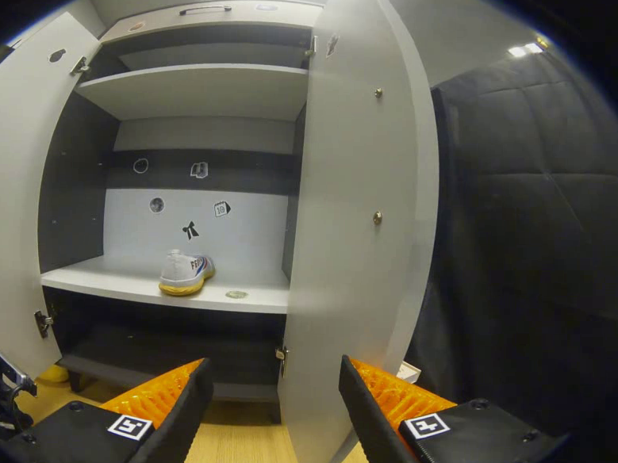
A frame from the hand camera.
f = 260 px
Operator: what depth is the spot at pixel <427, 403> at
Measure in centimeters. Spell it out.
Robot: Eight centimetres
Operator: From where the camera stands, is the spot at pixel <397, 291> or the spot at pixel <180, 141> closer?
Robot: The spot at pixel <397, 291>
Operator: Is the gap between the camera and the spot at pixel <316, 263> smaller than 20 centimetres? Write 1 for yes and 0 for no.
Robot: 0
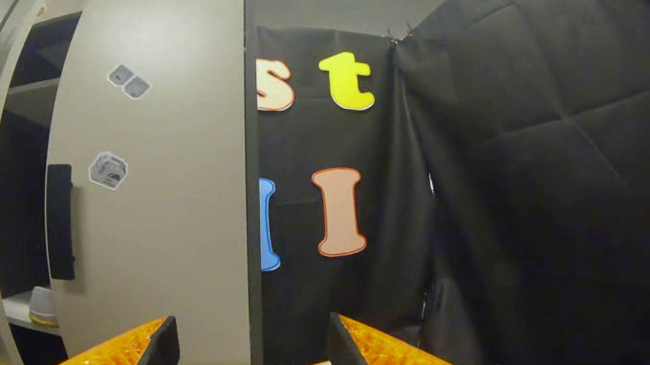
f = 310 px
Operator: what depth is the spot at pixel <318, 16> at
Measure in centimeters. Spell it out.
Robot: One hundred six centimetres
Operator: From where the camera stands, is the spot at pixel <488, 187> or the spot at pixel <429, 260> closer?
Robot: The spot at pixel <488, 187>
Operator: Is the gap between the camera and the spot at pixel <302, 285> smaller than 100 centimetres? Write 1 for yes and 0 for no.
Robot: 1
